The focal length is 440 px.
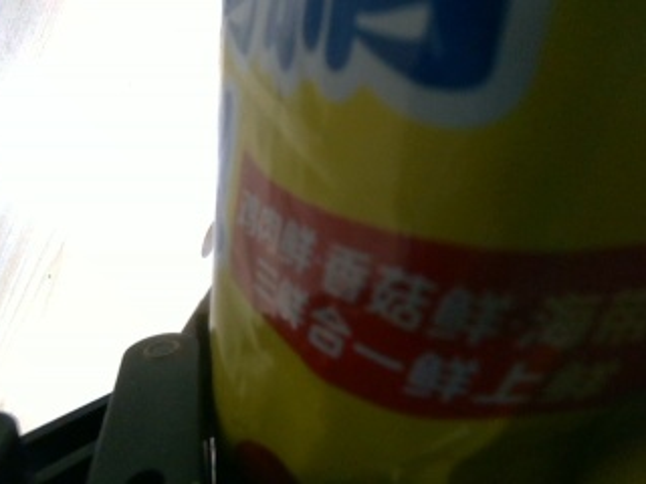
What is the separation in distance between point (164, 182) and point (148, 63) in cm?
10.3

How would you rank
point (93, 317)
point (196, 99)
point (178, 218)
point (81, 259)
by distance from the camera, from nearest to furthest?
point (81, 259)
point (93, 317)
point (196, 99)
point (178, 218)

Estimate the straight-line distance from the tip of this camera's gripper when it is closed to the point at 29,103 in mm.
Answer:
181

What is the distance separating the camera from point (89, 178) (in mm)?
261

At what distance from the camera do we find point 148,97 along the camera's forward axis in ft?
0.969

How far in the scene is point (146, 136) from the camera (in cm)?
30.9

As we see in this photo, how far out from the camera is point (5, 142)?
7.62 inches

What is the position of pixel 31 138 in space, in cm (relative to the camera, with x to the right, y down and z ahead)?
(-13.6, -4.9, 20.7)

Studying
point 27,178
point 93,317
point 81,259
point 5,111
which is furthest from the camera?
point 93,317

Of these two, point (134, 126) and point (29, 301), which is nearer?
point (29, 301)

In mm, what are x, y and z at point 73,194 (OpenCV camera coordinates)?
(-141, -27, 251)

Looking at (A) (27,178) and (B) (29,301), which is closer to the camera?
(A) (27,178)

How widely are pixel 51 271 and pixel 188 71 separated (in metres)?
0.181

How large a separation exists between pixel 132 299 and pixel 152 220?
0.069 m

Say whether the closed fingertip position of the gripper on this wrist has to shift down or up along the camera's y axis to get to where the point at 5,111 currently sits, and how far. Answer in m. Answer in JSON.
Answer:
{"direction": "up", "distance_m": 0.062}

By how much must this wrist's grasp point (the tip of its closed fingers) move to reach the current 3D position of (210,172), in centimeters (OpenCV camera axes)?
(-12.7, -7.8, 34.4)

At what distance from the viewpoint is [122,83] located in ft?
0.862

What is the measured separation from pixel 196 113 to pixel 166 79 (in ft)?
0.224

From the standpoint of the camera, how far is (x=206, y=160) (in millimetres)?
437

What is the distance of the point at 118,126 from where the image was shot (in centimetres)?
27.2

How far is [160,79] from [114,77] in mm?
54

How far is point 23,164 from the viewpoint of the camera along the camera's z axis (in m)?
0.208

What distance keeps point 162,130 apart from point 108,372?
20.4cm

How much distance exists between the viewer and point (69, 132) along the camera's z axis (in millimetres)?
231

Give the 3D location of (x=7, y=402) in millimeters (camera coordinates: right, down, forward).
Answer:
(-178, 91, 250)

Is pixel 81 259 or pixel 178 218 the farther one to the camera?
pixel 178 218
